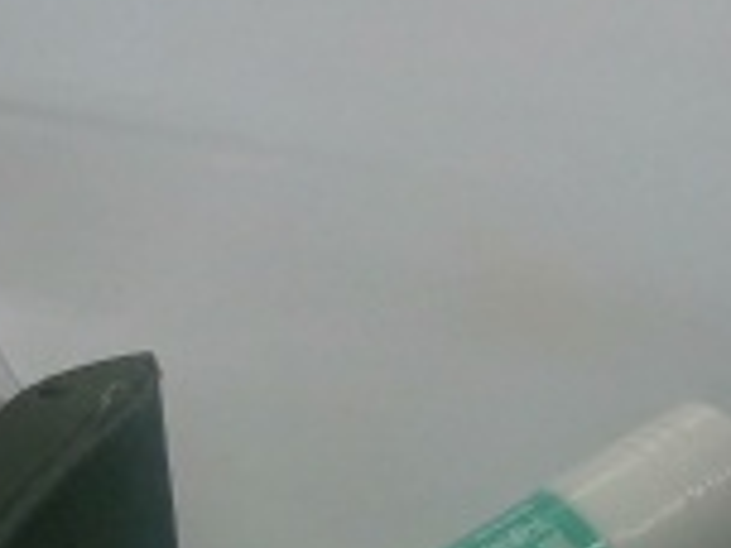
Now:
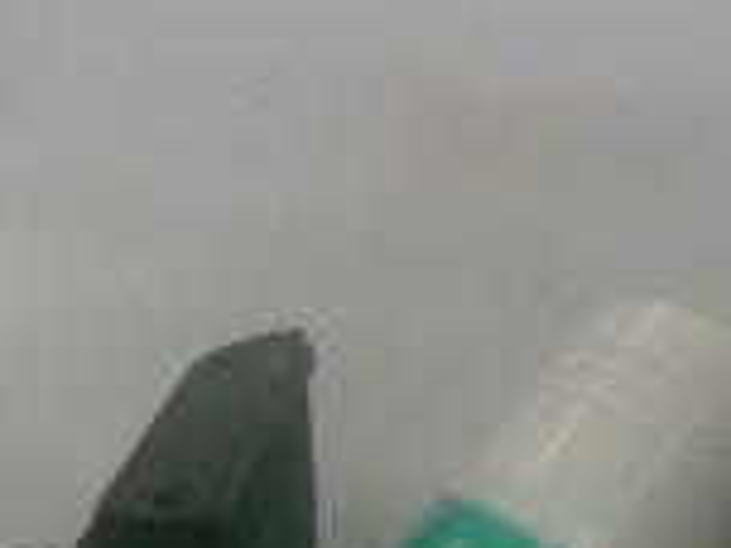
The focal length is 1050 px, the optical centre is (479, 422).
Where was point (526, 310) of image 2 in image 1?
[577, 402]
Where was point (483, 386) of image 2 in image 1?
[544, 456]
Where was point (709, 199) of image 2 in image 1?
[716, 327]
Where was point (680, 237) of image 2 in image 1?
[693, 355]
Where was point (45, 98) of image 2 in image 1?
[211, 227]
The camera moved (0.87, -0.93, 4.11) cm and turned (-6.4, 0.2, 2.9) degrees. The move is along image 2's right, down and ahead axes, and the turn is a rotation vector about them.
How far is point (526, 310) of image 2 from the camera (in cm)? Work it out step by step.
Same point in image 1: (577, 402)
Lens distortion: small
With the camera's turn undone = (577, 402) rotated by (6.4, -0.2, -2.9) degrees = (570, 279)
Parallax in x = 570 - 526 = 44 px
Pixels from centre = 570 - 479 = 91 px
Depth = (focal length × move right - pixels from centre × move ahead) / parallax = (1050 × 0.87 - 91 × 4.11) / 44 = (913.5 - 374.01) / 44 = 539.49 / 44 = 12.3 cm
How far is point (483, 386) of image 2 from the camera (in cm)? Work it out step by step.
Same point in image 1: (544, 456)
Lens distortion: small
With the camera's turn undone = (544, 456) rotated by (6.4, -0.2, -2.9) degrees = (539, 335)
Parallax in x = 539 - 483 = 56 px
Pixels from centre = 539 - 479 = 60 px
Depth = (focal length × move right - pixels from centre × move ahead) / parallax = (1050 × 0.87 - 60 × 4.11) / 56 = (913.5 - 246.6) / 56 = 666.9 / 56 = 11.9 cm
